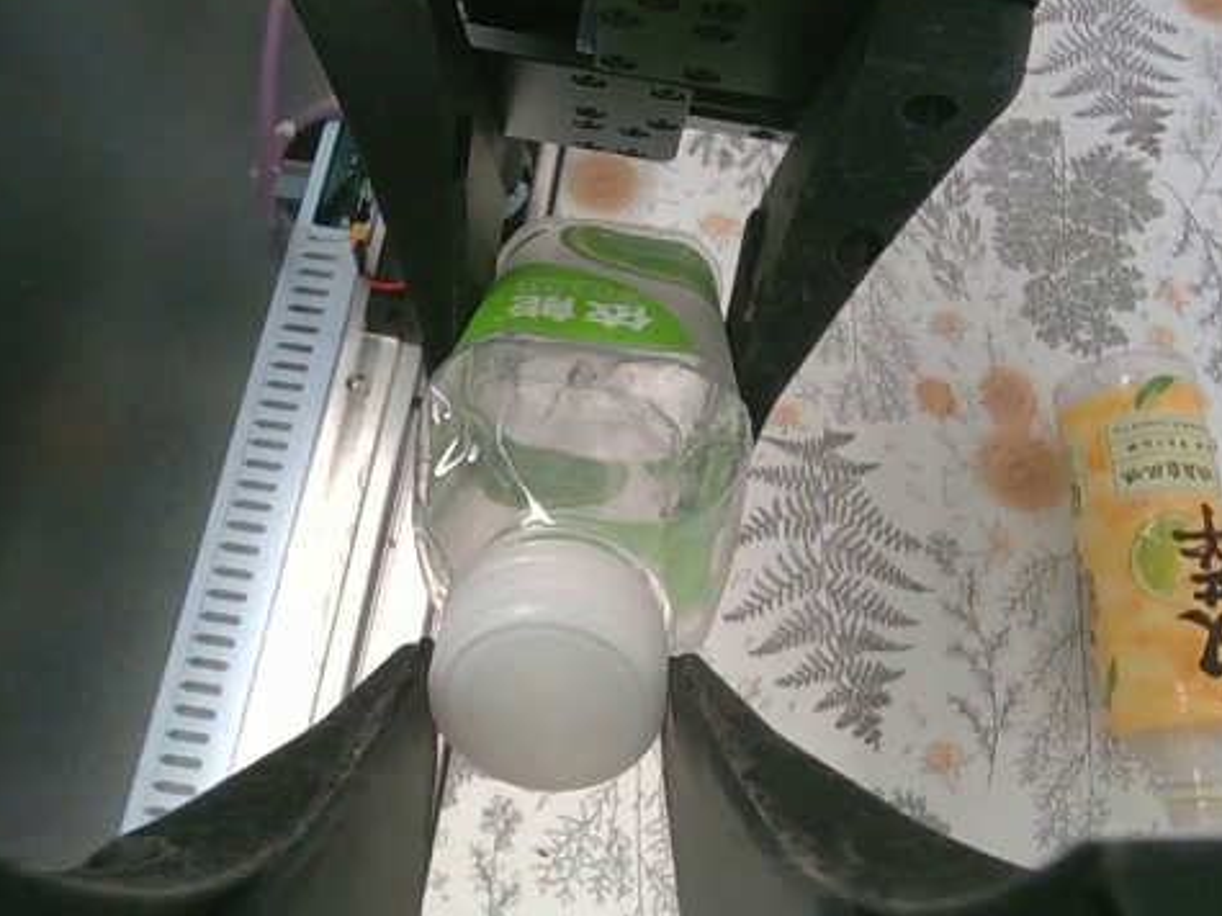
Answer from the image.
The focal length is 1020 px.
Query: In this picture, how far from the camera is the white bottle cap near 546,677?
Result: Approximately 5.1 in
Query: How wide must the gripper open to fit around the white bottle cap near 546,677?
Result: Approximately 1.2 in
